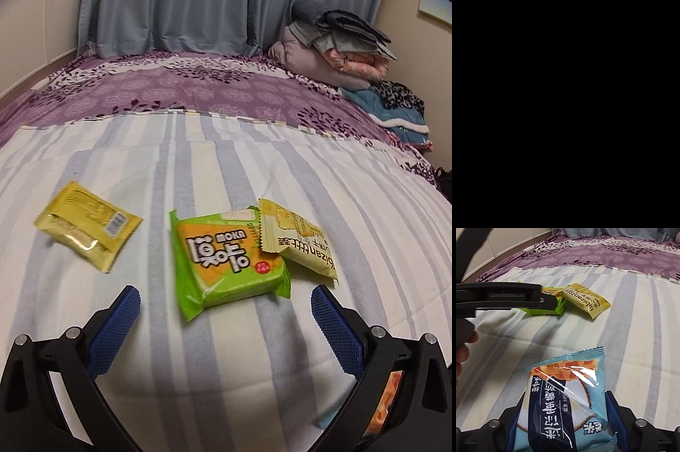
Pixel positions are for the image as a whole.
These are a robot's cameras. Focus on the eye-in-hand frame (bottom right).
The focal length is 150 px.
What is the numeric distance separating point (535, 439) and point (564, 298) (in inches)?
7.49

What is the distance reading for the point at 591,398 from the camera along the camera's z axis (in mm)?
88

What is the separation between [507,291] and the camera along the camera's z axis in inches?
4.37

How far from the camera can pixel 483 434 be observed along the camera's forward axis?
56 mm

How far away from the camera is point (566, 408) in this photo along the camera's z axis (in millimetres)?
81

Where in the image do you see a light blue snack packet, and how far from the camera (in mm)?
[563,414], 77 mm

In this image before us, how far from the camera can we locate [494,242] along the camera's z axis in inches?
28.08

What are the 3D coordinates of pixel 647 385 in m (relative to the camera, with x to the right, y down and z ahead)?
(0.074, 0.041, 0.121)

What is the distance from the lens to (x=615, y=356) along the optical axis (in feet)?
0.495

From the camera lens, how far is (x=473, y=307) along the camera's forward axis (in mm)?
95

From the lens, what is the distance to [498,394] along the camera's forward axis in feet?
0.477

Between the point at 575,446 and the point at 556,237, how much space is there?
1.527 meters

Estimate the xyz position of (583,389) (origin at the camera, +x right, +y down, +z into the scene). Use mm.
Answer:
(10, 32, 93)

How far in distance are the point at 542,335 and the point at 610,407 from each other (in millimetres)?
135

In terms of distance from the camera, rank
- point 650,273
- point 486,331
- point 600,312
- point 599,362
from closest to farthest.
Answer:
1. point 599,362
2. point 600,312
3. point 486,331
4. point 650,273

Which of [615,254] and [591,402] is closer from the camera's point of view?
[591,402]

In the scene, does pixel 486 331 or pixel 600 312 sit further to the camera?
pixel 486 331

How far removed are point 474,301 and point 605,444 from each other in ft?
0.433

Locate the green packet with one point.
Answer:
(544, 311)
